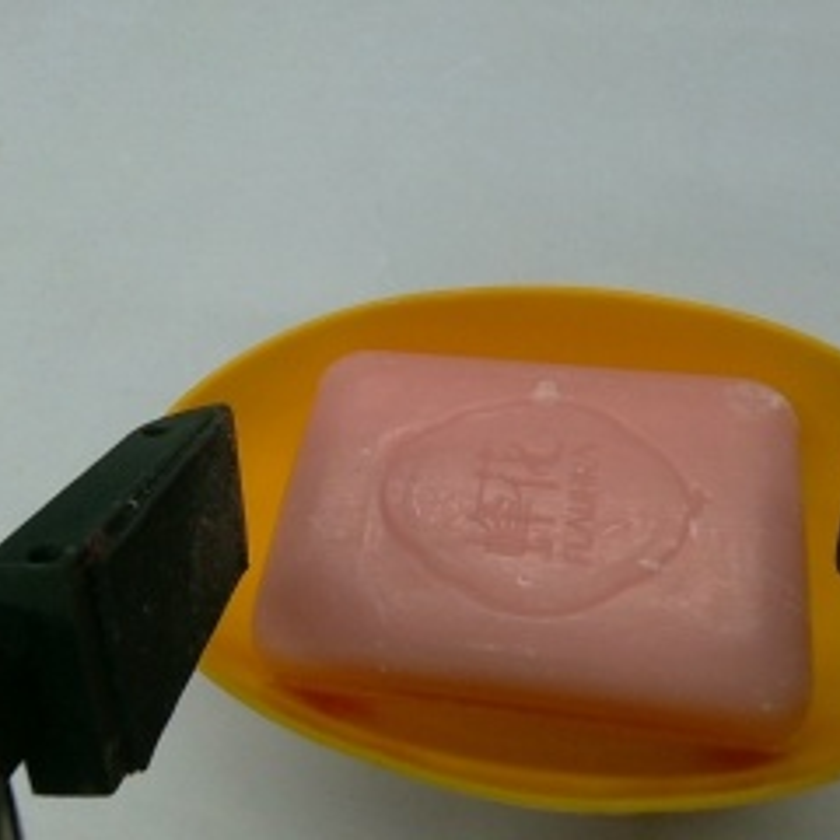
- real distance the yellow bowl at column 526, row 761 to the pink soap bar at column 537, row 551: 29 mm
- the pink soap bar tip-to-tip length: 73 mm
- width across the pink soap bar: 49 mm
